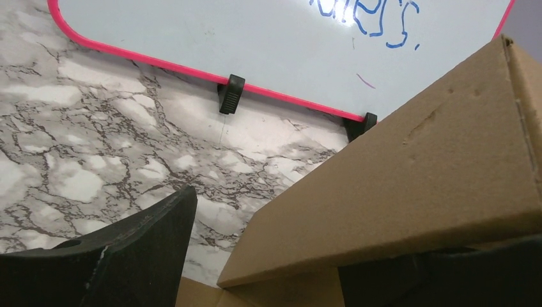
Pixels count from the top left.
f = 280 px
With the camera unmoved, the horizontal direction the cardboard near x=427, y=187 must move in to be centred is left.
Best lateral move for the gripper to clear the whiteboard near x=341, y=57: left.
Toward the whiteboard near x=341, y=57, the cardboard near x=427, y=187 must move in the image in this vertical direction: up.
